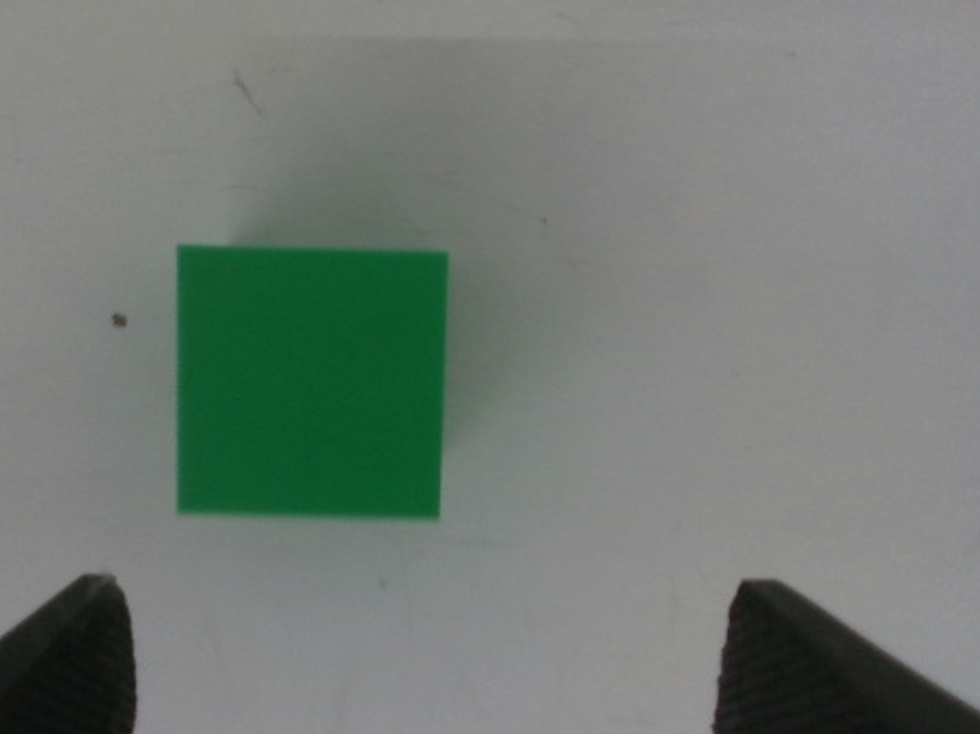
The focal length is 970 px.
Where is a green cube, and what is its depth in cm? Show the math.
Location: (311, 381)
Endpoints: (307, 517), (313, 249)
Size in pixels = sqrt((313 - 307)^2 + (517 - 249)^2) = 268 px
Actual size: about 5.1 cm
Depth = focal length * actual size / size in pixels = 970 * 5.1 / 268 = 18.5 cm
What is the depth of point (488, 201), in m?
0.23
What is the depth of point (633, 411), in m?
0.23
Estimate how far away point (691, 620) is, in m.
0.24
